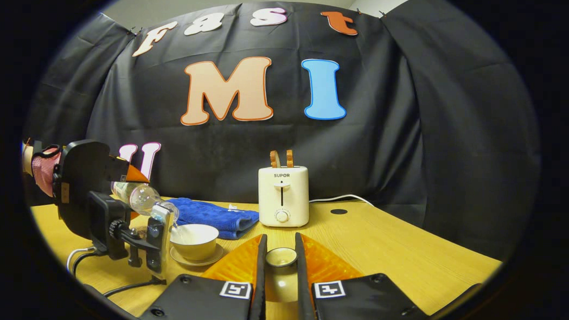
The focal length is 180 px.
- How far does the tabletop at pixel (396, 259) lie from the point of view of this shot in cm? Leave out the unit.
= 20.8
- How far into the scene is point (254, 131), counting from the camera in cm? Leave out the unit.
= 69.0
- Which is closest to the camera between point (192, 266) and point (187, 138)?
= point (192, 266)
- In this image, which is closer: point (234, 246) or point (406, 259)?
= point (406, 259)
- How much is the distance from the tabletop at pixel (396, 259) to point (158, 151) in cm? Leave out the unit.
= 96.5
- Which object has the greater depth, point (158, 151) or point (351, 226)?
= point (158, 151)
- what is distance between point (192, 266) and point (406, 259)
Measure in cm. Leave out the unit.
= 37.0
